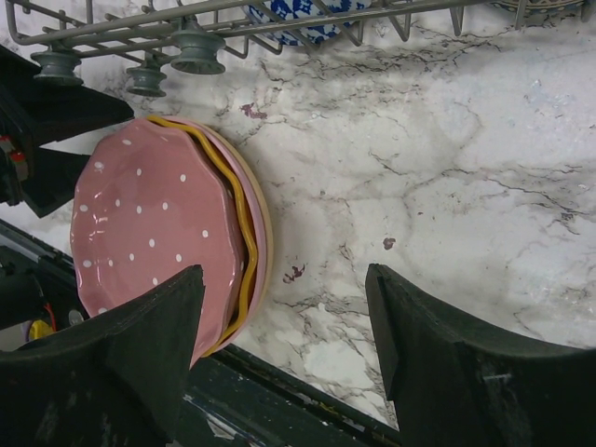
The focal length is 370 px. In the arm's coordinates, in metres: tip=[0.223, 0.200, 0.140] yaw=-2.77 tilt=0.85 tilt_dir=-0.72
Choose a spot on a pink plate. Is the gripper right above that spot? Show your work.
Pink plate: at (154, 213)
Going straight down, the gripper lands at: (377, 231)
Gap right in the image ≈ -0.168 m
Gap up in the image ≈ 0.012 m
Image right, in the arm's axes = (cos(yaw), sin(yaw)) = (cos(-2.77), sin(-2.77)) = (-0.932, -0.363)
Image up, in the arm's axes = (-sin(yaw), cos(yaw)) = (0.363, -0.932)
Move = gap right × image right + gap up × image up = -0.168 × (-0.932, -0.363) + 0.012 × (0.363, -0.932) = (0.161, 0.050) m
New position = tip + move = (0.223, 0.200) + (0.161, 0.050) = (0.384, 0.250) m
Length of the move = √(0.161² + 0.050²) = 0.169 m
Lined up (within 0.02 m)? 0.169 ≥ 0.02, so no
